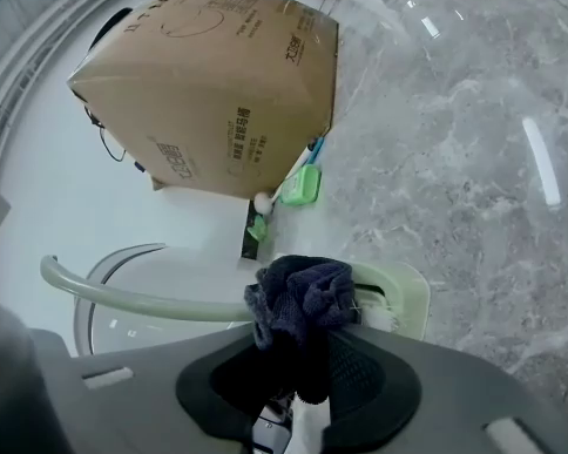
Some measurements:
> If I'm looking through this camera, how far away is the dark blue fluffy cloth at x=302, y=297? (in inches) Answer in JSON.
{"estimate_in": 3.7}
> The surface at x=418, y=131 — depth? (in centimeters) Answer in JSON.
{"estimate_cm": 14.6}
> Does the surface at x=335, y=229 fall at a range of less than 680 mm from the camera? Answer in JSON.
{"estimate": true}
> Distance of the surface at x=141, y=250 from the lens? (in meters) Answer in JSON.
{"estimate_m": 0.488}
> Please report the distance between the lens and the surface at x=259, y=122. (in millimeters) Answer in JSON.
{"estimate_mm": 382}
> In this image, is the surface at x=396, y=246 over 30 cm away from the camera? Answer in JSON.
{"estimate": false}
